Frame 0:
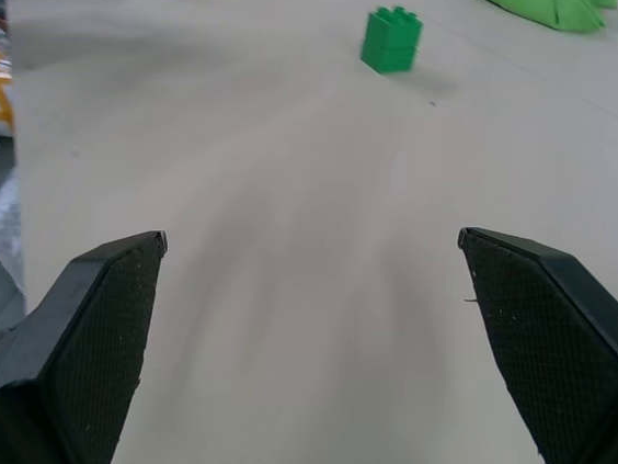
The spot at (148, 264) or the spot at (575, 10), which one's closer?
The spot at (148, 264)
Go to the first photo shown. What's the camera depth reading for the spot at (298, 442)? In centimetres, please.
12.9 cm
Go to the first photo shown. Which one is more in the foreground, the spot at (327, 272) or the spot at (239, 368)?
The spot at (239, 368)
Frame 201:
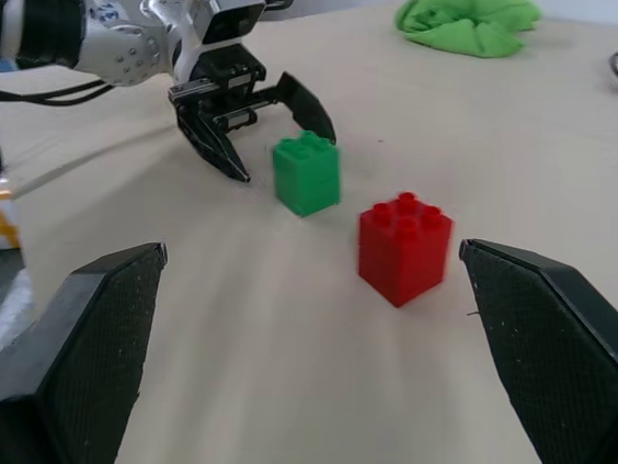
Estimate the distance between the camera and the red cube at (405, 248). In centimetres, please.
18.3 cm
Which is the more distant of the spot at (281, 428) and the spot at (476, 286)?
The spot at (281, 428)
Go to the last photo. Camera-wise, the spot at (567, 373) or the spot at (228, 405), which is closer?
The spot at (567, 373)
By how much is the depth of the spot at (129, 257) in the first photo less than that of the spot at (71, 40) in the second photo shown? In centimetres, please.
21.4 cm
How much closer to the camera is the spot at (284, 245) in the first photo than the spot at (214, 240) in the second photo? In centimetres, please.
6.3 cm
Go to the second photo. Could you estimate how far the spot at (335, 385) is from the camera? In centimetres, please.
17.0 cm
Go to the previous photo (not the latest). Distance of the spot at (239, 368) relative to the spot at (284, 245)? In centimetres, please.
6.0 cm
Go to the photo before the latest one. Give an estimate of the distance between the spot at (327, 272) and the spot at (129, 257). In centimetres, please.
10.9 cm
